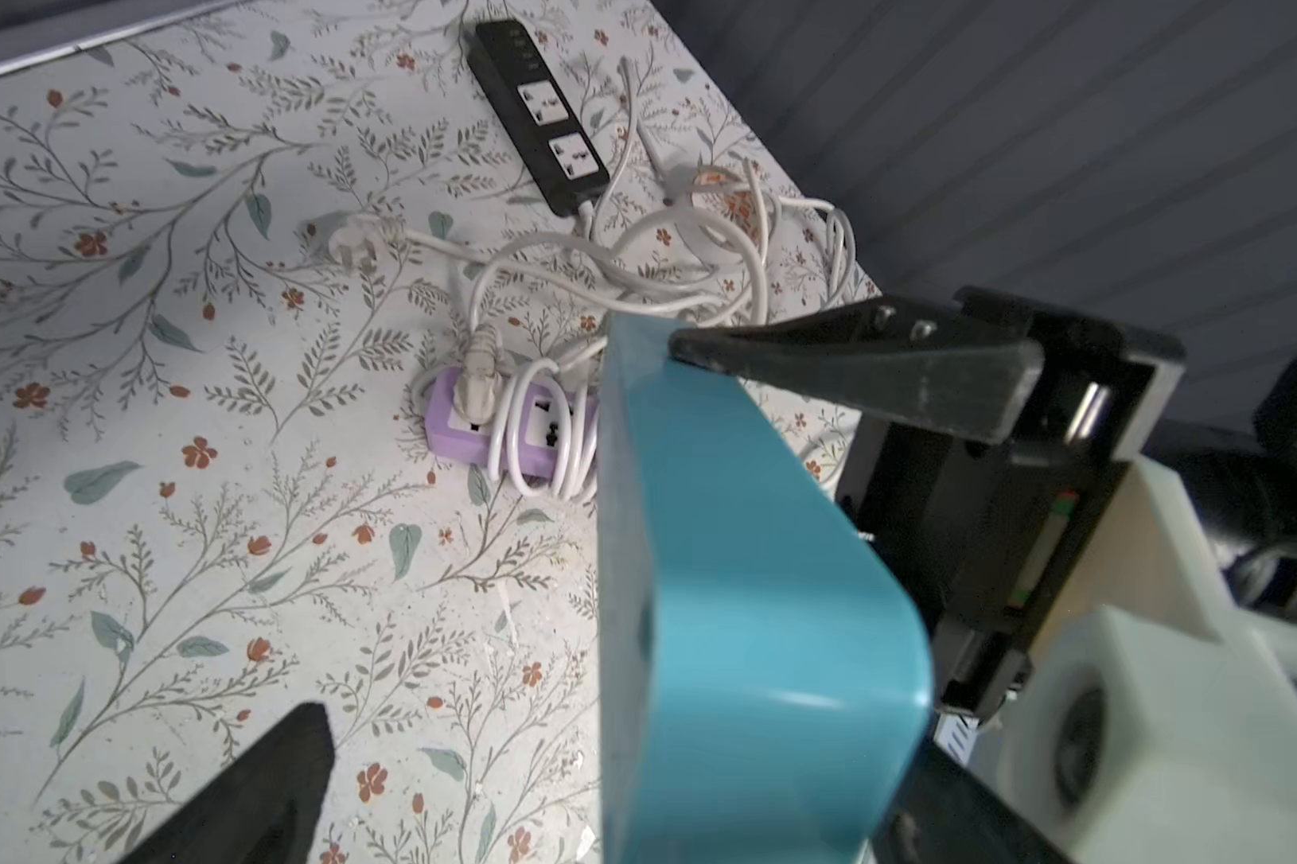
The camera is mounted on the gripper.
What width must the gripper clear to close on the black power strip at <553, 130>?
Around 0.058 m
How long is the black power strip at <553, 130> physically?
Around 0.165 m
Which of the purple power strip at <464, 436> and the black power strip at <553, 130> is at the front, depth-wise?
The purple power strip
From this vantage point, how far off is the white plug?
Around 0.352 m
